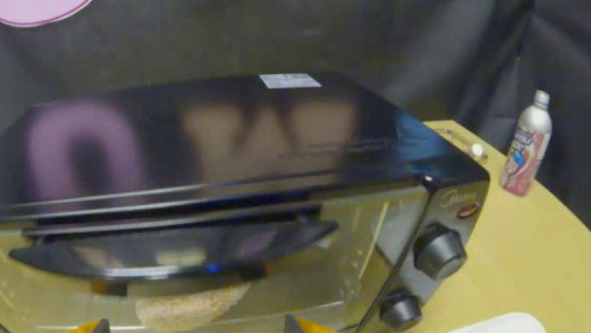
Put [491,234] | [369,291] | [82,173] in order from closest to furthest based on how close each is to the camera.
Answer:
1. [82,173]
2. [369,291]
3. [491,234]

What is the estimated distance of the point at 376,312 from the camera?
23.4 cm

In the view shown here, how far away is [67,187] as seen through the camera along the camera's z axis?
137mm

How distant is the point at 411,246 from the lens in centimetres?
19.1

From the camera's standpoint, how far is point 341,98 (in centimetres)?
25.9

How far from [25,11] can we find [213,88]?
470mm

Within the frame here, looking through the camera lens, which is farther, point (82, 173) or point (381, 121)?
point (381, 121)

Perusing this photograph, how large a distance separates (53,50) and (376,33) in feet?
1.981

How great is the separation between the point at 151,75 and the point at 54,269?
1.734ft

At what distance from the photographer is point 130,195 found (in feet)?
0.444

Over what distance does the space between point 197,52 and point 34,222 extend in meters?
0.517

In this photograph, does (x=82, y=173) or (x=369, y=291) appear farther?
(x=369, y=291)

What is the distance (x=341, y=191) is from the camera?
0.154 metres

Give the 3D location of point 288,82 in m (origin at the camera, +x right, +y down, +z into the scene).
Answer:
(-0.003, -0.083, 0.296)

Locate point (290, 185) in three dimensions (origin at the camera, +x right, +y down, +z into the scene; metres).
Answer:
(-0.002, 0.009, 0.149)

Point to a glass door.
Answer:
[193,221]

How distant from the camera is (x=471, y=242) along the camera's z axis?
0.407 metres

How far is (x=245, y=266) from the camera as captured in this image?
13.2 cm
